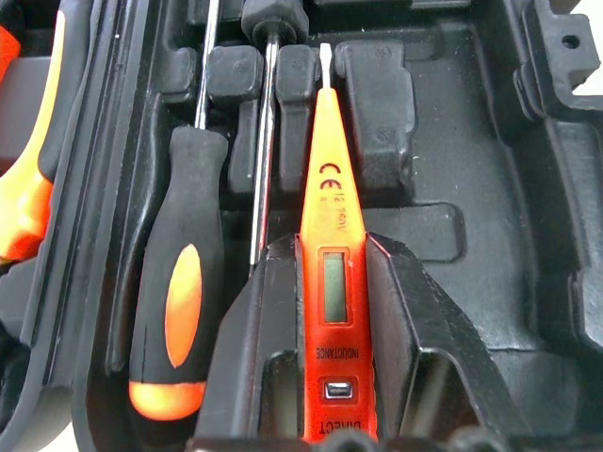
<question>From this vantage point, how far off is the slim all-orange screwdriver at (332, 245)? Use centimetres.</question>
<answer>9.2 cm.</answer>
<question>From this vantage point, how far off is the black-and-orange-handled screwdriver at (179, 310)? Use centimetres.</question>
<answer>9.7 cm.</answer>
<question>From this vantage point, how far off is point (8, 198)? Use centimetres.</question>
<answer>10.8 cm.</answer>
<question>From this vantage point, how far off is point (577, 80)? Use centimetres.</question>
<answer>10.7 cm.</answer>
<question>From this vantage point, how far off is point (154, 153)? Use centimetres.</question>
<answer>11.5 cm.</answer>
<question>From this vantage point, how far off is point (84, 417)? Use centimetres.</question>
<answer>8.9 cm.</answer>
